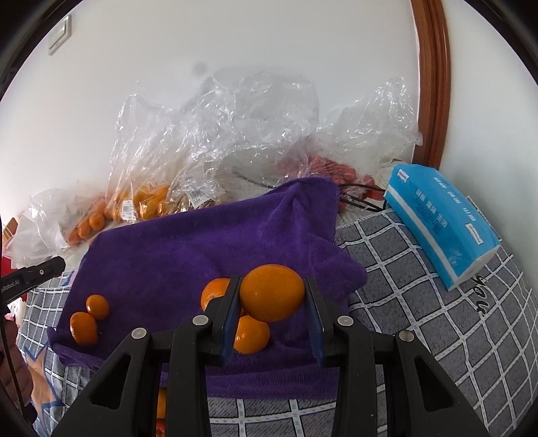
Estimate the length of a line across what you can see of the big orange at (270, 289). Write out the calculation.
True size ~ 3.0 cm
Endpoints: (266, 264), (277, 321)
Size in the image = sqrt((277 - 266)**2 + (321 - 264)**2) = 58 px
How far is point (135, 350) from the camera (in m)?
0.053
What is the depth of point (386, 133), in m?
0.284
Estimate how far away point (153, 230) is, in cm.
26.0
